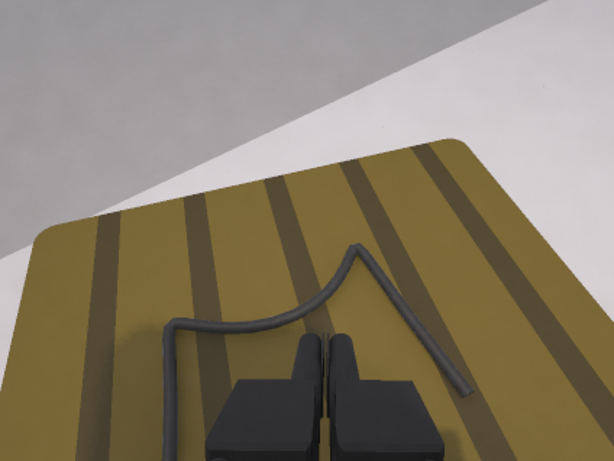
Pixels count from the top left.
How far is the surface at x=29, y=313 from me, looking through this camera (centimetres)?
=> 19.7 centimetres.
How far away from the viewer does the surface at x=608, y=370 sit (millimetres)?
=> 154 millimetres.
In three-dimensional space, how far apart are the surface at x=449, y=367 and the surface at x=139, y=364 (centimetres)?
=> 14.0 centimetres.
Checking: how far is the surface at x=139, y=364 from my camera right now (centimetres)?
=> 17.4 centimetres.
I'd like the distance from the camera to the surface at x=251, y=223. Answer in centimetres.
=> 22.6 centimetres.
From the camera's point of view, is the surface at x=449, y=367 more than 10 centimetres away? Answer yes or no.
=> Yes.
